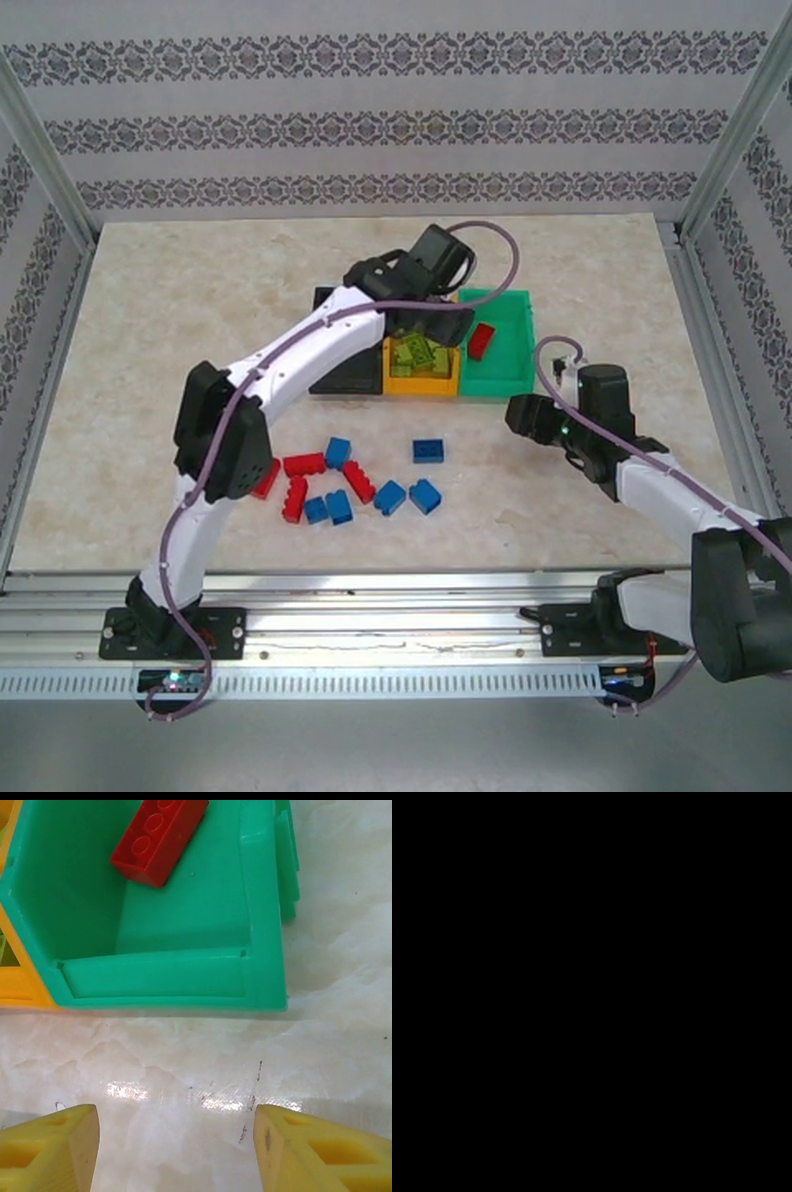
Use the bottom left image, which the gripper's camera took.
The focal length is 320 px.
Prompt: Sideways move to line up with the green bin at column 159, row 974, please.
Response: Left by 0.7 cm

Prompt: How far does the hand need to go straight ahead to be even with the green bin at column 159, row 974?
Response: 6.3 cm

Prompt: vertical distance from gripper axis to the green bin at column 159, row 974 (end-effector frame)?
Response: Up by 2.1 cm

